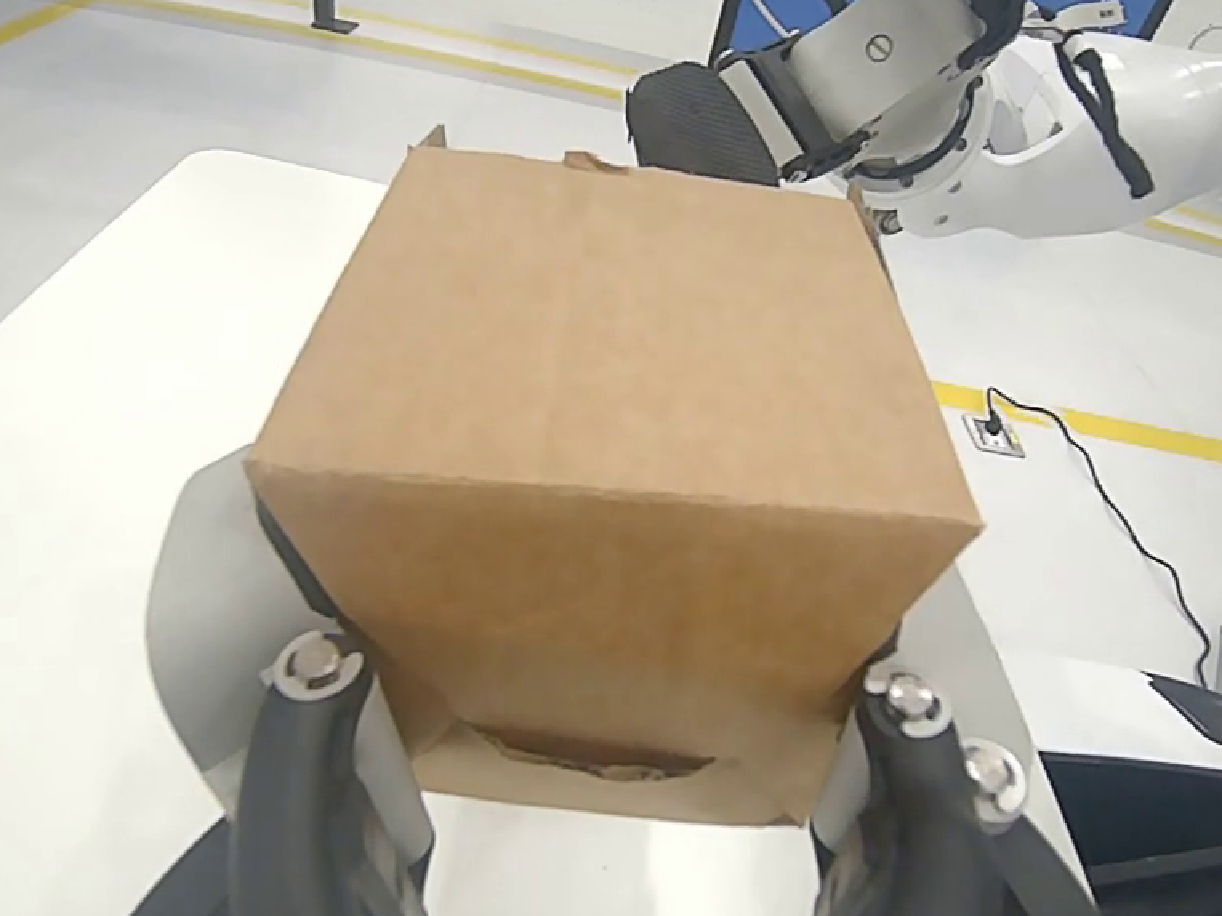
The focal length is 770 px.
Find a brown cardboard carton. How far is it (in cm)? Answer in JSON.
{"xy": [612, 450], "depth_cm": 8.3}
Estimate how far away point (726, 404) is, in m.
0.089
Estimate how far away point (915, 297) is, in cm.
213.1
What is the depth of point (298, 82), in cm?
231.5
